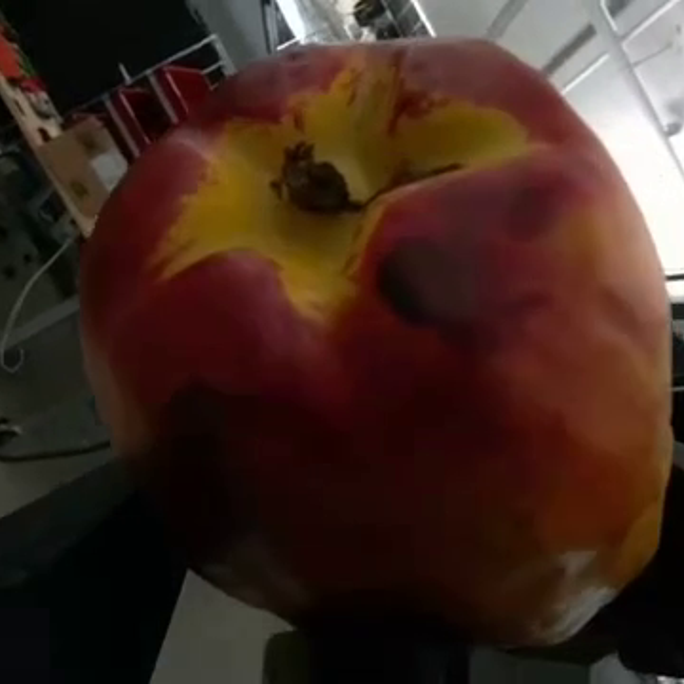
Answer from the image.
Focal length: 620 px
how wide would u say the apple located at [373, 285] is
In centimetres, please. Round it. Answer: around 7 centimetres
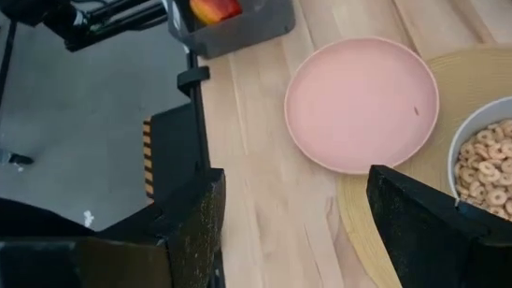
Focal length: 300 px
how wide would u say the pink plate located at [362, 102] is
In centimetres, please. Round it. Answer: around 20 centimetres
